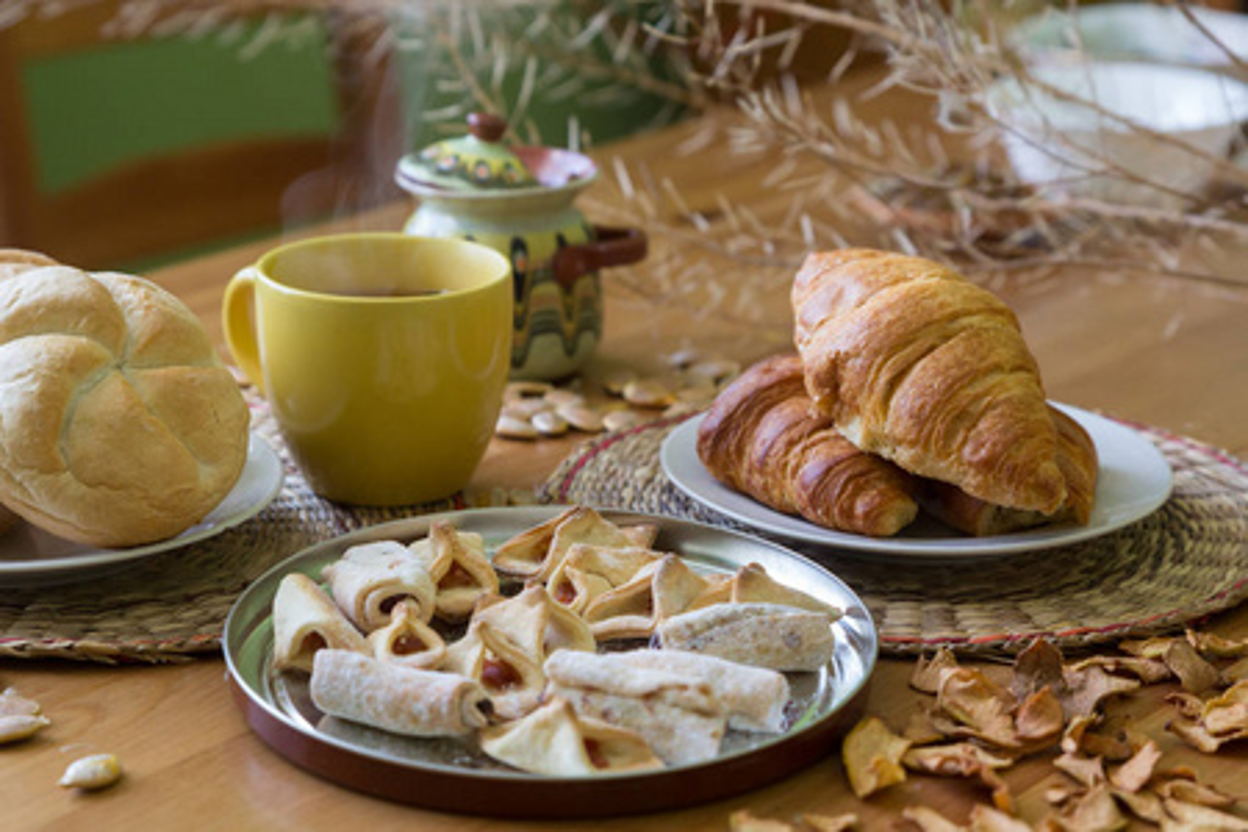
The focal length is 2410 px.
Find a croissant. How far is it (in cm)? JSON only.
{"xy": [927, 375], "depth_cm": 94.3}
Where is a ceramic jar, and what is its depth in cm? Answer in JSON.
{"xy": [525, 237], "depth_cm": 117.9}
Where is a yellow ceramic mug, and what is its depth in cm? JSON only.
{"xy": [378, 359], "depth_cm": 99.4}
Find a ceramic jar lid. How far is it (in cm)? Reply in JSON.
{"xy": [492, 165], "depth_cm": 118.5}
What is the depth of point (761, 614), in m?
0.849
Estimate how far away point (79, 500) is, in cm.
89.7
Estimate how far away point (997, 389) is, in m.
0.943
